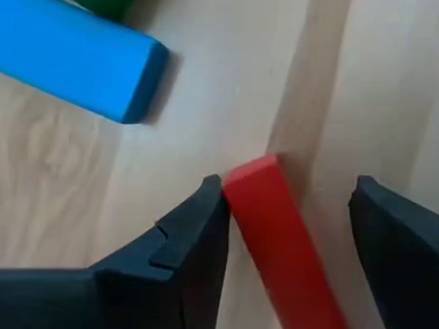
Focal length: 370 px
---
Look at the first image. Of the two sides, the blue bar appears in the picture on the left.
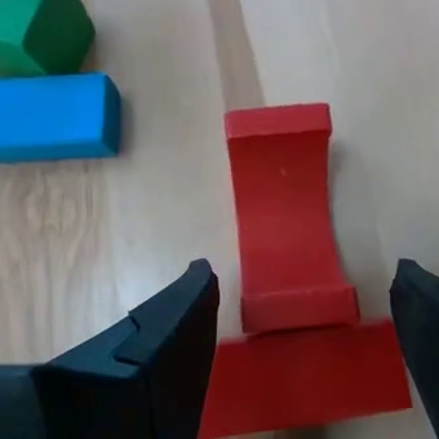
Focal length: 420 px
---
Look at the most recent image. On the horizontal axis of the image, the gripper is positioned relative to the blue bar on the right.
